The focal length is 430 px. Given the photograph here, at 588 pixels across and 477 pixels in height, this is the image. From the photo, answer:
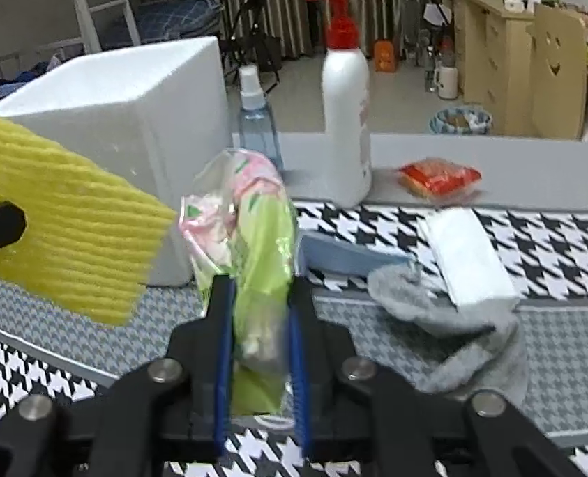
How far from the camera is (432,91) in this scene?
2.714 m

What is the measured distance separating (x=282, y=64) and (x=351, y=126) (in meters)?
3.519

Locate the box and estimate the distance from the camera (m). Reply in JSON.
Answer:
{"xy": [134, 122], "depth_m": 0.246}

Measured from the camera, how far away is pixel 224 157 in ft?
0.484

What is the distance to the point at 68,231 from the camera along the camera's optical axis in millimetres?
175

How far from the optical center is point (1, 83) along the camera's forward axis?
1833 millimetres

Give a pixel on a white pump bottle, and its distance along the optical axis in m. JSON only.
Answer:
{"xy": [347, 115], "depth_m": 0.349}

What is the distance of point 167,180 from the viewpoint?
0.935 feet

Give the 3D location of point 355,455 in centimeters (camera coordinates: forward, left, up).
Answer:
(7.4, -1.2, -4.2)

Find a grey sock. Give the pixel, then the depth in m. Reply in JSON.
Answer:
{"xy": [455, 324], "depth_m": 0.222}

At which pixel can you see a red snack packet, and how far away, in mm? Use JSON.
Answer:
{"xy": [439, 179], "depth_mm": 389}

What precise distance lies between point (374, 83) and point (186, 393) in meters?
3.138

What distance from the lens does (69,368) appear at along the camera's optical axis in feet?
0.885

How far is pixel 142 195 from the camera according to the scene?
0.647ft

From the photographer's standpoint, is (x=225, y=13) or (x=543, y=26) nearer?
(x=543, y=26)

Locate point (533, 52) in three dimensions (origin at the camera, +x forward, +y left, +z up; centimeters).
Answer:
(112.6, -79.1, 56.3)

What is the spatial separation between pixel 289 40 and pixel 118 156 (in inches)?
148.10

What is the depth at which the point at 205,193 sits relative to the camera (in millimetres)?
143

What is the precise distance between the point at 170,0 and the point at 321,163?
11.946 feet

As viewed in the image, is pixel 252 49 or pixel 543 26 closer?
pixel 543 26

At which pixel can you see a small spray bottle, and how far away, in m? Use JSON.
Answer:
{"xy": [256, 115], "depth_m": 0.403}

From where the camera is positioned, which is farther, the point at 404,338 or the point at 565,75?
the point at 565,75
